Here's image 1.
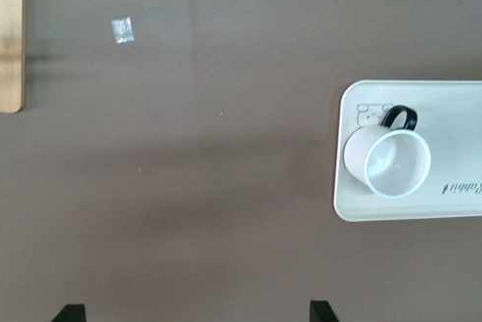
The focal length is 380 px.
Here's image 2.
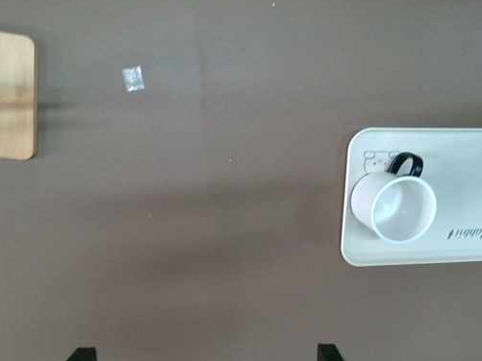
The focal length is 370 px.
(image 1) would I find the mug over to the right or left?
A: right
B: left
A: right
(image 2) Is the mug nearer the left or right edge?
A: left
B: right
B: right
